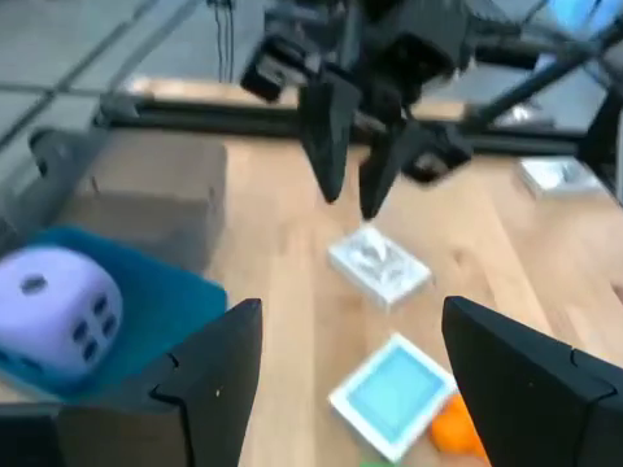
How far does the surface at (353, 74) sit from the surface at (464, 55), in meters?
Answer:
around 0.075 m
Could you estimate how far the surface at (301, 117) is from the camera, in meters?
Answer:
around 0.301 m
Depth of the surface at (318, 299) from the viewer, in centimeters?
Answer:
around 41.5 cm
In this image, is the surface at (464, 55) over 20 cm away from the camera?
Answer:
yes
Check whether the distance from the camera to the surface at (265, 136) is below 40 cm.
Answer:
no
